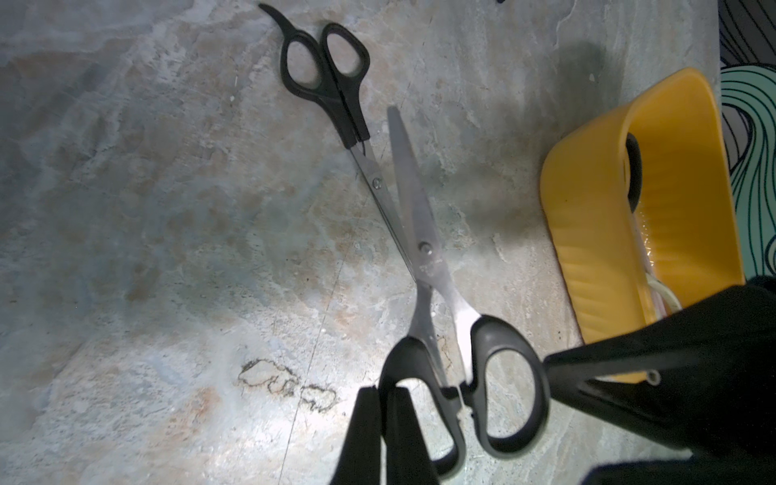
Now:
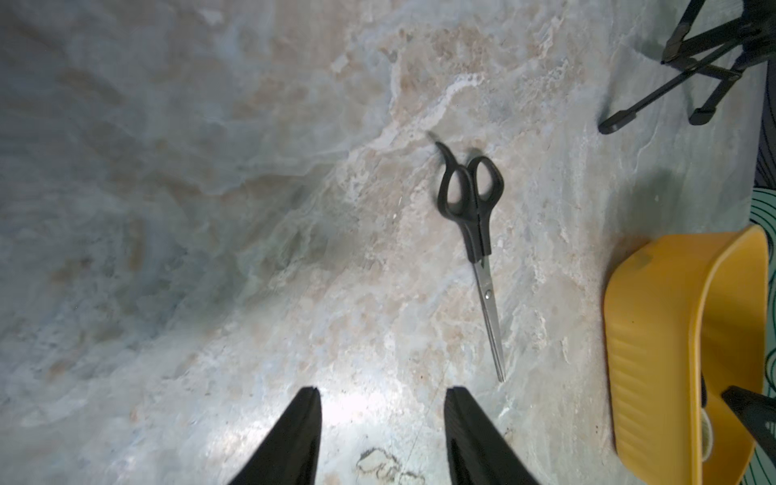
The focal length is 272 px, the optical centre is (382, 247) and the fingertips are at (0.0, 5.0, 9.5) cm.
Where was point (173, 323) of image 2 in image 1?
out of view
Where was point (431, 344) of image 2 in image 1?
[313, 242]
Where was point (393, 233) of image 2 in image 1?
[234, 117]
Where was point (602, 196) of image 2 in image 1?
[516, 75]
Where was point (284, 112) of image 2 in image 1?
out of view
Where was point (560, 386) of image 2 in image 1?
[501, 287]
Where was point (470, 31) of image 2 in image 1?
out of view
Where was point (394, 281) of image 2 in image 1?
[247, 172]
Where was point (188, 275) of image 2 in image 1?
out of view
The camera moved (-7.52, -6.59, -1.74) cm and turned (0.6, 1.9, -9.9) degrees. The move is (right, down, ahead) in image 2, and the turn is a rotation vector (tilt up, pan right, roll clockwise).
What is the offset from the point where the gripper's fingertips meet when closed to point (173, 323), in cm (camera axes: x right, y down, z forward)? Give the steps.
Same point in image 1: out of view, so can't triangulate
Estimated depth ≈ 11.4 cm
Right of the camera ≈ -8.8 cm
Down from the camera ≈ 3.0 cm
From the fingertips = (right, down, depth) − fingertips = (-8.8, 3.0, 11.4) − (0.0, 5.0, 9.5) = (-8.8, -2.0, 1.9) cm
Between the fingers? no
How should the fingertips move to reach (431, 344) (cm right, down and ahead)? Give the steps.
Same point in image 1: (313, 242)
Lens distortion: small
With the camera's turn undone = (313, 242) rotated by (-0.6, -1.9, 9.9) degrees = (305, 232)
Parallax in x = 305 − 431 = -126 px
Pixels from centre = 305 − 382 = -77 px
Depth = (focal length × move right − pixels from centre × move ahead) ÷ parallax = (272 × (-7.52) − (-77) × (-1.74)) ÷ (-126) = (-2045.44 − 133.98) ÷ (-126) = -2179.42 ÷ (-126) = 17.3 cm
Right of the camera ≈ 3.1 cm
Down from the camera ≈ 5.8 cm
From the fingertips = (right, down, depth) − fingertips = (3.1, 5.8, 17.3) − (0.0, 5.0, 9.5) = (3.1, 0.8, 7.8) cm
Between the fingers? no
